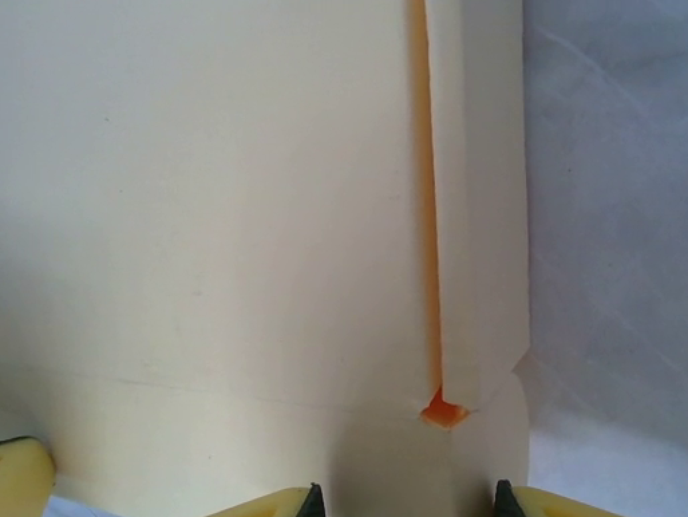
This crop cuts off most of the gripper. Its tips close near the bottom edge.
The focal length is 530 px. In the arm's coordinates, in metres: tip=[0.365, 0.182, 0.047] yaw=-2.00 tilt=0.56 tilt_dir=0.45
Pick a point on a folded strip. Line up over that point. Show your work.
Folded strip: at (477, 194)
Spot straight below the gripper: (409, 515)
Offset right in the picture: about 0.014 m
Offset up in the picture: about 0.055 m
Picture right, in the arm's axes = (cos(yaw), sin(yaw)) = (cos(-2.00), sin(-2.00)) = (-0.416, -0.909)
Picture up, in the arm's axes = (-sin(yaw), cos(yaw)) = (0.909, -0.416)
Move = offset right * picture right + offset up * picture up = 0.014 * (-0.416, -0.909) + 0.055 * (0.909, -0.416) = (0.044, -0.036) m
Target = tip + move = (0.365, 0.182) + (0.044, -0.036) = (0.409, 0.146) m
Distance to move = sqrt(0.044^2 + (-0.036)^2) = 0.057 m
Lined up to begin with (within 0.02 m)? 0.057 >= 0.02, so no
